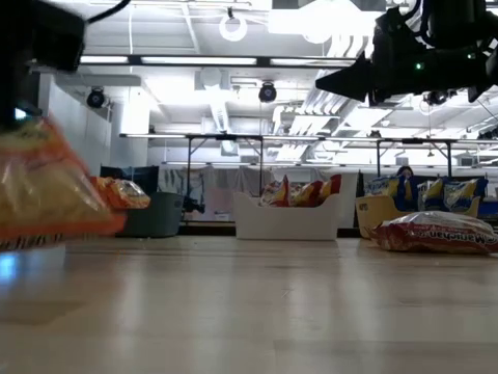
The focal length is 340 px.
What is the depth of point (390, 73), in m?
0.395
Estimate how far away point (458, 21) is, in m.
0.434
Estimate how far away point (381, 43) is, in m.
0.395
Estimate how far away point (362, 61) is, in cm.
45.5
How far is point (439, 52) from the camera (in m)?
0.439
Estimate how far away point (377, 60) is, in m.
0.398
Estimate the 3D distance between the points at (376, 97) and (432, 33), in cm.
12.6
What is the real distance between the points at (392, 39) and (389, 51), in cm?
1.4
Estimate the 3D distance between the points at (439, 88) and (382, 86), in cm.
10.0
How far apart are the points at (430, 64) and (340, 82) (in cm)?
11.3
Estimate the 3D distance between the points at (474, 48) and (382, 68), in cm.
13.7
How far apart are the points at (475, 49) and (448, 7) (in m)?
0.067
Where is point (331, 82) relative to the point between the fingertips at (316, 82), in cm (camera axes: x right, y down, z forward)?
1.8, 0.5, -1.6
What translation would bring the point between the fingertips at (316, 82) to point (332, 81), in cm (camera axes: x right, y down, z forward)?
1.9, 0.4, -1.7
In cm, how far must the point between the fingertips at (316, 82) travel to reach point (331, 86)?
2.6
